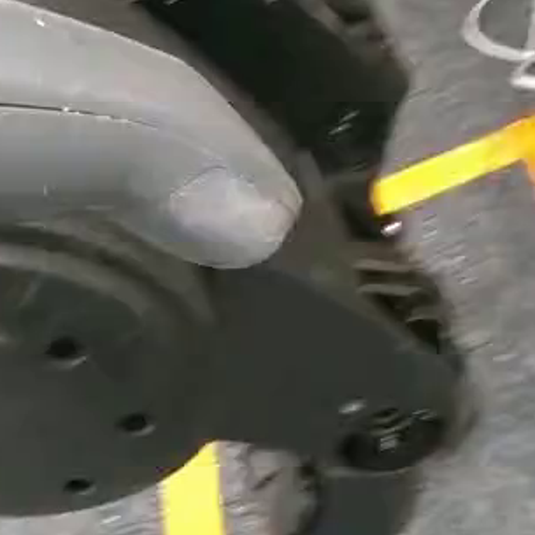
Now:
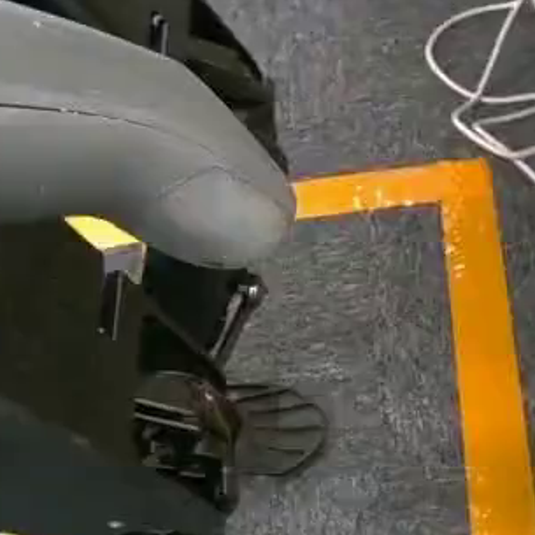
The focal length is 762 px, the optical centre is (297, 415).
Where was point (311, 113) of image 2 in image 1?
hidden
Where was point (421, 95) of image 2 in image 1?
[475, 73]
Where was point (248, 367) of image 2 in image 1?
hidden
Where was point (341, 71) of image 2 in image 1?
hidden
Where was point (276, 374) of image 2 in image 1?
hidden
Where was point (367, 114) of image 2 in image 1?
[428, 103]
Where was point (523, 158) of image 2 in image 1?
out of view
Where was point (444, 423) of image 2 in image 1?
out of view
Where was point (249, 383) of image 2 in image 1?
hidden
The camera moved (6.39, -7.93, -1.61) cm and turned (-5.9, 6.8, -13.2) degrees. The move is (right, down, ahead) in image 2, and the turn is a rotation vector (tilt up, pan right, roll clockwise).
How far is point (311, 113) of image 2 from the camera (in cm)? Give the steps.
Match in image 1: hidden, so can't triangulate
Depth ~ 95.1 cm
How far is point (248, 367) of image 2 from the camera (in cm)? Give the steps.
Match in image 1: hidden, so can't triangulate
Depth ~ 80.7 cm
